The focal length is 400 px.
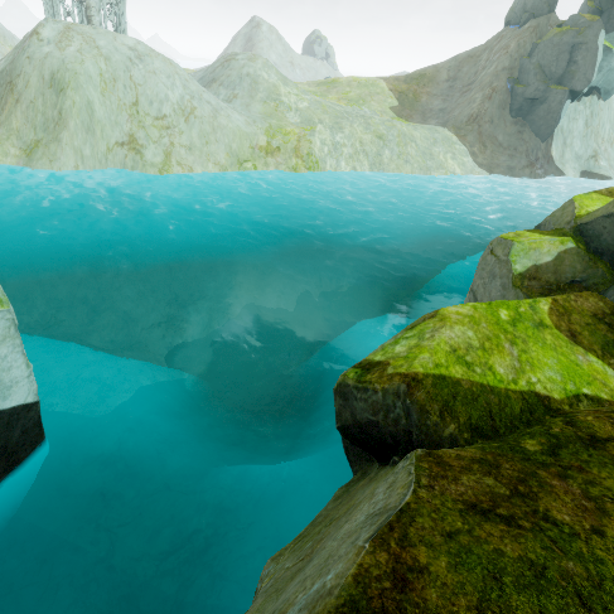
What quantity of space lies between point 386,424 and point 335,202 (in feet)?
96.5

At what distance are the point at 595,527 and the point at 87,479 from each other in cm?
1112

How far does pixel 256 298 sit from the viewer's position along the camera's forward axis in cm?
2643

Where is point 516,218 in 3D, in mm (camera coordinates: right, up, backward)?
(20572, 8874, -41288)

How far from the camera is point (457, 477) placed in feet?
15.1

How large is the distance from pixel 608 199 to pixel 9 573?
19122 mm

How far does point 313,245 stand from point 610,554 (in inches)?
1135

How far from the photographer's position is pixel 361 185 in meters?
35.5

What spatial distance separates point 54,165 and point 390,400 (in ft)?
94.6

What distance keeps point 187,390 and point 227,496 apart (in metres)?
5.98

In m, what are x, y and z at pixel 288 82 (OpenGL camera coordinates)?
(-1.88, 21.65, -37.61)

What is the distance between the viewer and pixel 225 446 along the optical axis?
44.0 ft

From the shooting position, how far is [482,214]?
38.1 meters

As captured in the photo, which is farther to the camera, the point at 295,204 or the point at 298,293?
the point at 295,204

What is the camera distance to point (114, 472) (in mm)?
10943

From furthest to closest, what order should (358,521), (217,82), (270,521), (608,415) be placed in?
(217,82) > (270,521) > (608,415) > (358,521)

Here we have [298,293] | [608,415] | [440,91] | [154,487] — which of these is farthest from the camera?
[440,91]

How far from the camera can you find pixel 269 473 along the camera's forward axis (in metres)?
10.6

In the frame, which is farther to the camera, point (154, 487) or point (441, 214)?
point (441, 214)

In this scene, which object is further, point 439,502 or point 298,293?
point 298,293

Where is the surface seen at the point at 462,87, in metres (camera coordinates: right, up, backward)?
(18.18, 26.03, -47.84)

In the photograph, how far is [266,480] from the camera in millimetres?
10482

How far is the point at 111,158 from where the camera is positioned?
2713 centimetres
